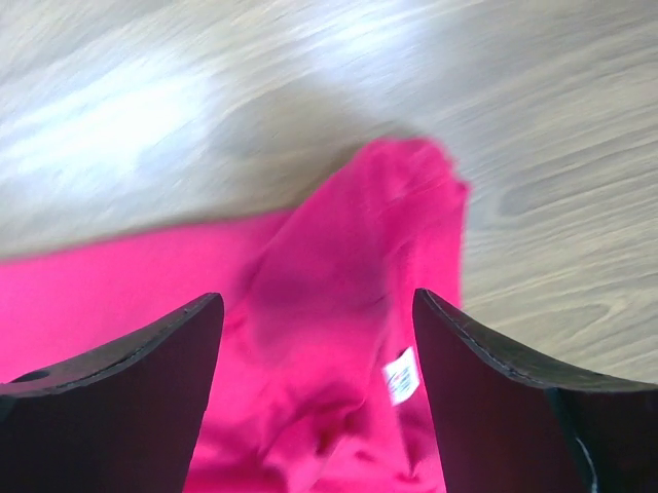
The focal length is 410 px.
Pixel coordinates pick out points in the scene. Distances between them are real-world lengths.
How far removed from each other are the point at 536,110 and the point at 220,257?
0.16 meters

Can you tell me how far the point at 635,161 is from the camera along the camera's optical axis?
190 mm

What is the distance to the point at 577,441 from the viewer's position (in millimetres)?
53

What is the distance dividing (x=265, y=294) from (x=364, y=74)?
10.6 cm

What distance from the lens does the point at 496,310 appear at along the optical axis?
213mm

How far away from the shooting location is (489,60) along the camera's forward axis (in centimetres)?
17.0

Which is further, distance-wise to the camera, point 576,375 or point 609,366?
point 609,366

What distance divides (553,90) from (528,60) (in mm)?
18

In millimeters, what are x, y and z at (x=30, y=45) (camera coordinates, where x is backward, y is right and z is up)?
(-157, -117, 79)

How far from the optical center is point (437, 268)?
0.638 ft

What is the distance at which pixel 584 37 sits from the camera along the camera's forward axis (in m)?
0.17

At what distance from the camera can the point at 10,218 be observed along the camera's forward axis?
7.04 inches

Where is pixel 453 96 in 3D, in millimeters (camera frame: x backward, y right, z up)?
(-174, 53, 66)

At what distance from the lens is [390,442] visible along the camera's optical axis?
0.20m

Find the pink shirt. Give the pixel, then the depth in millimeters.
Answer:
(340, 297), 188 millimeters

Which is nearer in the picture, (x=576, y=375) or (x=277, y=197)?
(x=576, y=375)
